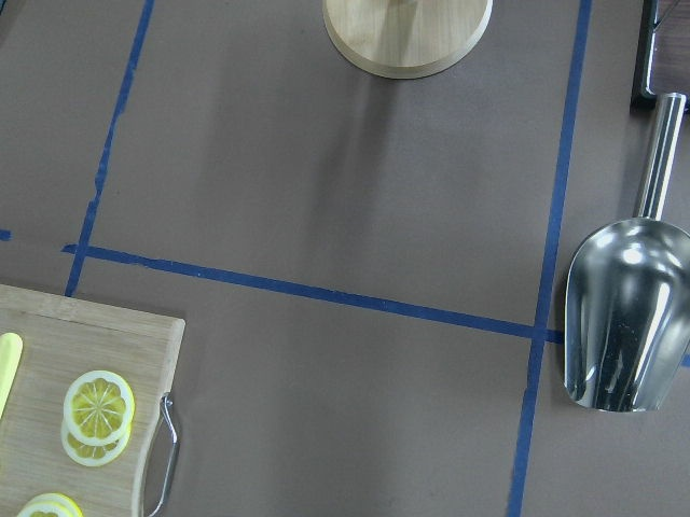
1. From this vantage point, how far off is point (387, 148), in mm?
437 mm
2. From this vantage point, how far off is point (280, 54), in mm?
460 mm
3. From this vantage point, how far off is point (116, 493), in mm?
397 mm
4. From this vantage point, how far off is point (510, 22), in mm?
445 mm
